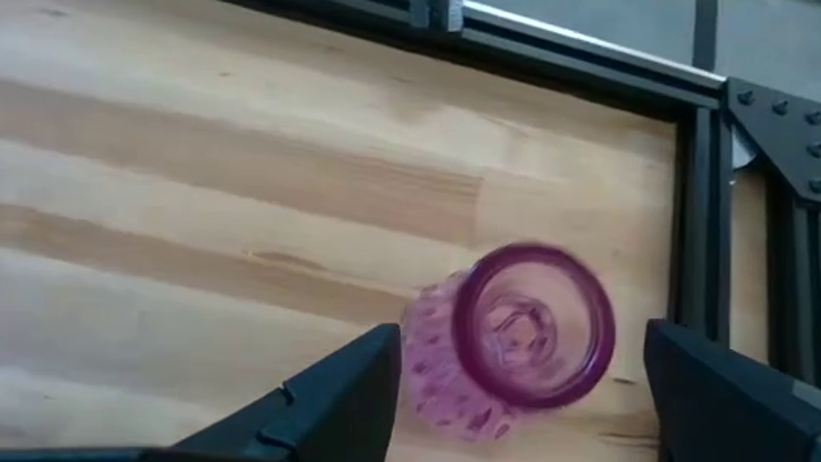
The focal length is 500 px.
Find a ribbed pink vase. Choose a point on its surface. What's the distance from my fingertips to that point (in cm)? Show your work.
Where the fingertips would meet: at (524, 343), depth ≈ 10.9 cm
Ribbed pink vase: at (509, 331), depth ≈ 11.4 cm
Ahead = object depth − fingertip depth = 11.4 − 10.9 = 0.5 cm
Right of the fingertips ≈ -0.3 cm
Down from the fingertips ≈ -0.2 cm
Total distance = √(ahead² + right² + down²) = √(0.5² + (-0.3)² + (-0.2)²) = 0.6 cm
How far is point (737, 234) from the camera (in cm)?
25.5
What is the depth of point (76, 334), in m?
0.19
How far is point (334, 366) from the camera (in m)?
0.08
